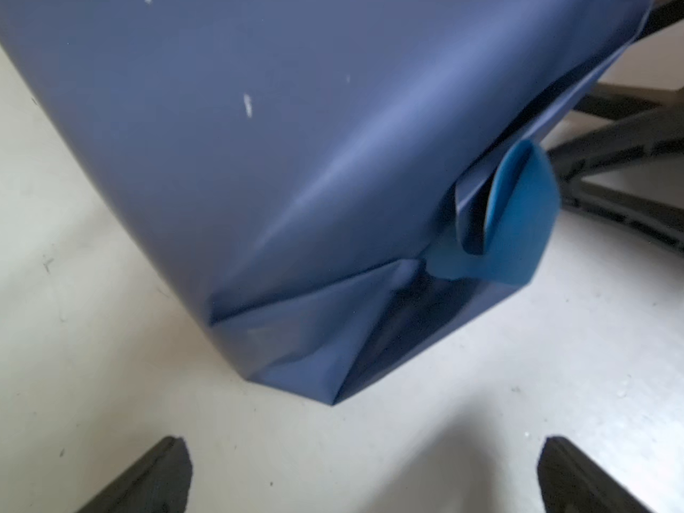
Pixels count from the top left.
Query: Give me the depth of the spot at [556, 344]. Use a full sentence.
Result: In this image, the depth of the spot at [556, 344] is roughly 122 mm.
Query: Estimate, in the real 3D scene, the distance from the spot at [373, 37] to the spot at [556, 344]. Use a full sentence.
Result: A straight line from the spot at [373, 37] to the spot at [556, 344] would be 110 mm long.
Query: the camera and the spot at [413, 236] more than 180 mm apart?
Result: No.
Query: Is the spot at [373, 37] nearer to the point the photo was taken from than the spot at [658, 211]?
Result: Yes.
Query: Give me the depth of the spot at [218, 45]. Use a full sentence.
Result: The spot at [218, 45] has a depth from the camera of 87 mm.
